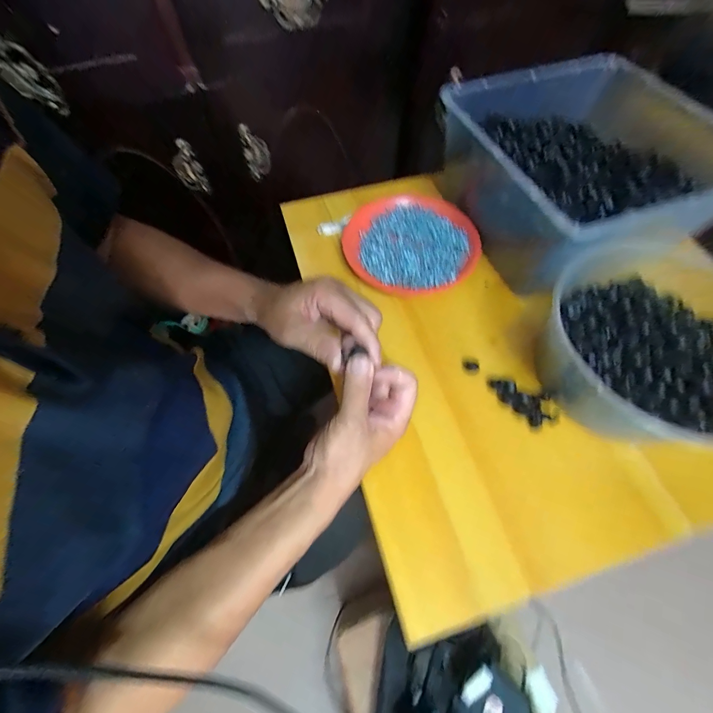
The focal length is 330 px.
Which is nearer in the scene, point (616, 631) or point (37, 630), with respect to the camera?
point (37, 630)

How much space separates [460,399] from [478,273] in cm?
19.7

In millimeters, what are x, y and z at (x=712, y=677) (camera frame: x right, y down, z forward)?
(726, 654, 674)

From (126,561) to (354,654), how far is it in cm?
43.8

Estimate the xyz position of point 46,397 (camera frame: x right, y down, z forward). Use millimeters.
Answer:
(-171, 22, 183)

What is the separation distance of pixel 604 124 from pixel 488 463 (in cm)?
73.0

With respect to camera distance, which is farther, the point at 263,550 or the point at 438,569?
the point at 438,569

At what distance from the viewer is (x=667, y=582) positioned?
0.76 meters

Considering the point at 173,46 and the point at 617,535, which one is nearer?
the point at 617,535

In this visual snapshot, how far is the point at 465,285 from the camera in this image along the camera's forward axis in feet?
1.55

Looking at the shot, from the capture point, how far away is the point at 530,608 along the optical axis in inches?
26.54

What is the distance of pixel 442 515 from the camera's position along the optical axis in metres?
0.35

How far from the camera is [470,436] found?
0.38m

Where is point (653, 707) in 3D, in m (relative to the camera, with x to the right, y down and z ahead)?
(0.612, 0.723, 0.682)

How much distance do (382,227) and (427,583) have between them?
1.486 feet

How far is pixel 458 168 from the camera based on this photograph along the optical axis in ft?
1.61

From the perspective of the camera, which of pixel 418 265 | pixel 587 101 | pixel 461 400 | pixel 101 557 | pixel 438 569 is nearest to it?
pixel 101 557

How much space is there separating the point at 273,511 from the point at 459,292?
14.27 inches

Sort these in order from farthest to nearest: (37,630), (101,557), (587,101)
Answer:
(587,101), (101,557), (37,630)

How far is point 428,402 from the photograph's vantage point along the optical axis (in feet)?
1.31

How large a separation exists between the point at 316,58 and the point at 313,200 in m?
0.28

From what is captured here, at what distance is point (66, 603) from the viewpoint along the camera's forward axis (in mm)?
195

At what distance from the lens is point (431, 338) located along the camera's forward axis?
1.427ft
